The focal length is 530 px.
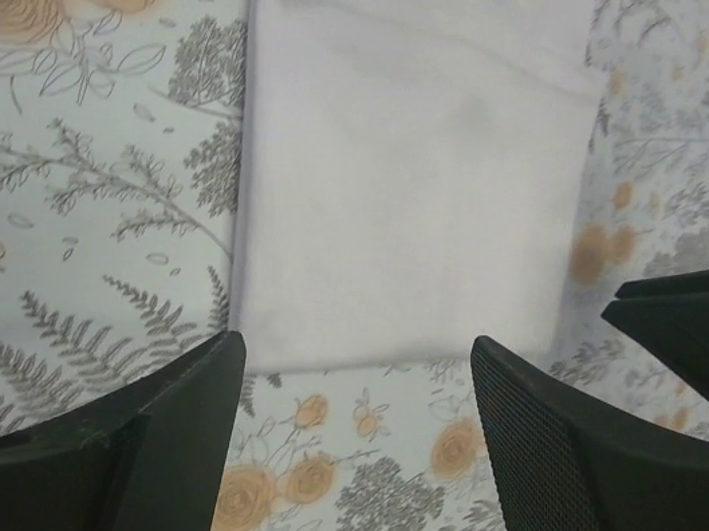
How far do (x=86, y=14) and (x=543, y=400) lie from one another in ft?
0.68

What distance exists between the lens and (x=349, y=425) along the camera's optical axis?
0.29m

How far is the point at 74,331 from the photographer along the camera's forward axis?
0.21 metres

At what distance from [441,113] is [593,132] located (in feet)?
0.45

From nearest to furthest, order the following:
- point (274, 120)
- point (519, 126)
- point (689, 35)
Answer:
point (274, 120), point (519, 126), point (689, 35)

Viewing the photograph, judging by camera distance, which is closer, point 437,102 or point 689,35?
point 437,102

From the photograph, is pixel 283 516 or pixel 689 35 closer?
pixel 283 516

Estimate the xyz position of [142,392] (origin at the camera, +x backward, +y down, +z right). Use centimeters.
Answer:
(-9.7, 2.4, -4.0)

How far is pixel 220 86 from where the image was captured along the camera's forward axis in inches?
8.95

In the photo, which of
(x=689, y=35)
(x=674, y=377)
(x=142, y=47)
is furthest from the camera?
(x=674, y=377)

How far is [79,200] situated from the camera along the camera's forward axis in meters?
0.20

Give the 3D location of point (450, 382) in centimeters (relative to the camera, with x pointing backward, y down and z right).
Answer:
(-32.6, 7.3, 6.0)

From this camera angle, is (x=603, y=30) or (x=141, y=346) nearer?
(x=141, y=346)

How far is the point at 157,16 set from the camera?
211 mm

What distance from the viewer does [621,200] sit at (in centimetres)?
39.3

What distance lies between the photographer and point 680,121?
1.380ft

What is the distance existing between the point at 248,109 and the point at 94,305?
10.6cm

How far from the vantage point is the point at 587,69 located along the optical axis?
0.35 meters

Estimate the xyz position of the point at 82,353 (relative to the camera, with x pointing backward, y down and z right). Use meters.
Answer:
(-0.213, 0.036, -0.111)

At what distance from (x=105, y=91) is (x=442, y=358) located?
8.91 inches

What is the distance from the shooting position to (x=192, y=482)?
106 mm

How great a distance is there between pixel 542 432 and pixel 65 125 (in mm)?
197

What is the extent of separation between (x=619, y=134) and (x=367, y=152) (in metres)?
0.22
